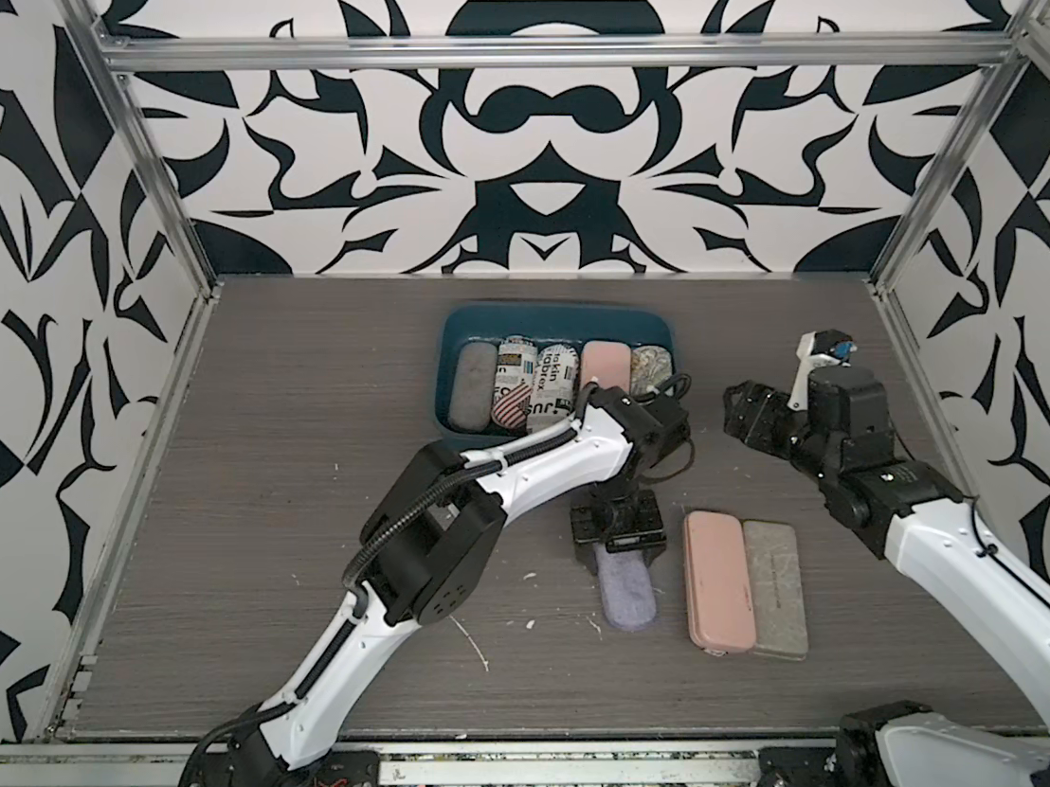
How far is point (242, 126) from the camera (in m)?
1.05
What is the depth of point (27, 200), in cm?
83.3
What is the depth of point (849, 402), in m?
0.63
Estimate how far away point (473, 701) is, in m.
0.82
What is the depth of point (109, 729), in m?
0.80
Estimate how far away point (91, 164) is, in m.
0.96
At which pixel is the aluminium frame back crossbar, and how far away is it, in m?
(982, 45), 0.944 m
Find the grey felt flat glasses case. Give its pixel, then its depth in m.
(780, 627), 0.836 m
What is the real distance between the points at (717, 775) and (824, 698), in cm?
15.6
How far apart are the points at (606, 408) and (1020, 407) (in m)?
0.63
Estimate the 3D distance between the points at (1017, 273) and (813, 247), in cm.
32.7
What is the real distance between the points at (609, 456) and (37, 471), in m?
0.69
